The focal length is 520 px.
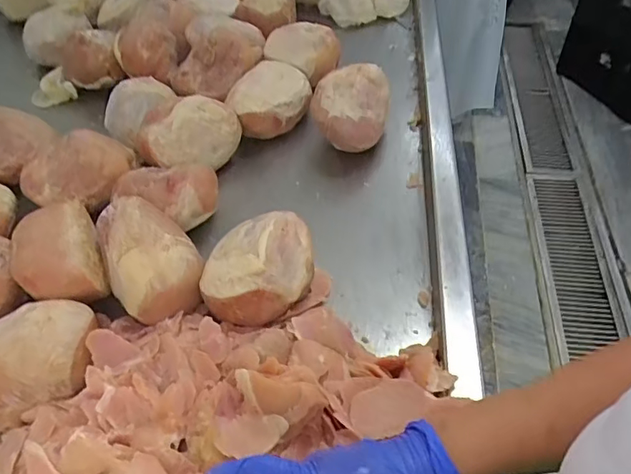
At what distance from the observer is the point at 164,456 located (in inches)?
17.93

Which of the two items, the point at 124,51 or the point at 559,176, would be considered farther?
the point at 559,176

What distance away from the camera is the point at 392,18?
1165 millimetres

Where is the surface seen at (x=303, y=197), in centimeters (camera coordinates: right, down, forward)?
(-1.8, -5.9, 78.7)

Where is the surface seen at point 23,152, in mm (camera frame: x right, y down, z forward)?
(-431, -124, 767)

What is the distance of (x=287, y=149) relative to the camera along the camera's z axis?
0.848m

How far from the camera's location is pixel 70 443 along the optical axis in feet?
1.511

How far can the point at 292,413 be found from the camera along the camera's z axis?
48.2 cm

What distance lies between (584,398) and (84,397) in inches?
16.98

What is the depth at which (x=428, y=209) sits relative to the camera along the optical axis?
71.7cm

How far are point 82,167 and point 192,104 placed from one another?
0.184 m

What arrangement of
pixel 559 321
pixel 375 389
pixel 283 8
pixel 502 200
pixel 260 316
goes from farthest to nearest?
pixel 502 200, pixel 559 321, pixel 283 8, pixel 260 316, pixel 375 389

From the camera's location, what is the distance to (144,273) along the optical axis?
58.1 cm

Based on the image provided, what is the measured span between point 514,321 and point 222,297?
1.191m

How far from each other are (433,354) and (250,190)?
398 mm

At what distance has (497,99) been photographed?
2.296m

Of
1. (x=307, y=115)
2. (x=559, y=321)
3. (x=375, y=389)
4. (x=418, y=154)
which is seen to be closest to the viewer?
(x=375, y=389)

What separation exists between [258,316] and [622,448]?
0.395 metres

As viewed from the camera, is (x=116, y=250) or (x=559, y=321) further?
(x=559, y=321)

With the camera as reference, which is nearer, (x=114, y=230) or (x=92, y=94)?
(x=114, y=230)

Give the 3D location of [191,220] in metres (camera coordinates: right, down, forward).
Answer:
(-0.168, -0.023, 0.702)

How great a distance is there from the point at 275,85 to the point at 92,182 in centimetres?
34.0

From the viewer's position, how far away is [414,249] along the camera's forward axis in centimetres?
69.4
